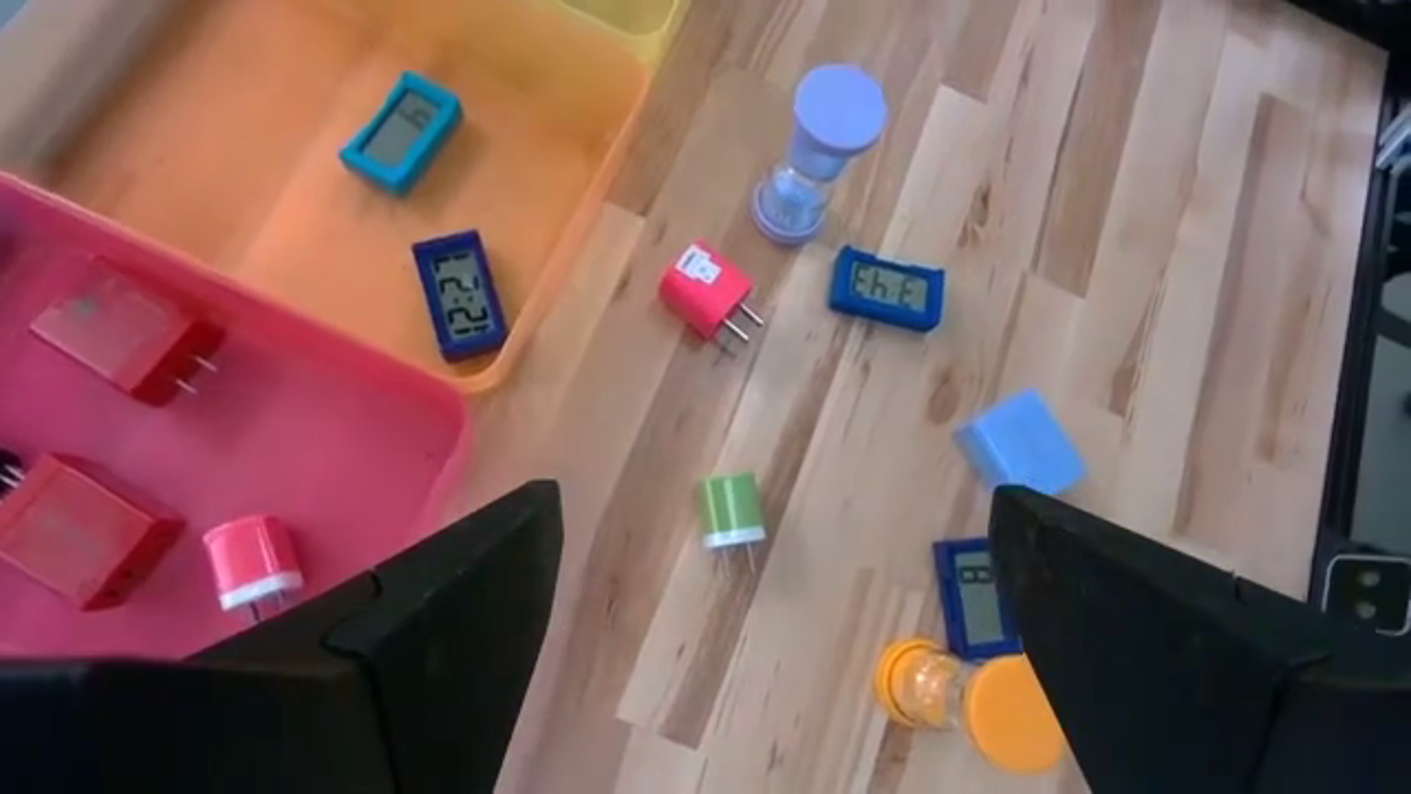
[request] Imagine someone sliding the light blue charger block at column 1021, row 453 over to the blue rectangle at column 393, row 175. Right or left, in the image?
[reply] left
[request] Quick check: is the blue rectangle at column 393, row 175 more than 70 mm wide?
[reply] no
[request] Picture-wise, does getting the light blue charger block at column 1021, row 453 to the blue rectangle at column 393, row 175 require moving it down or up?
[reply] up
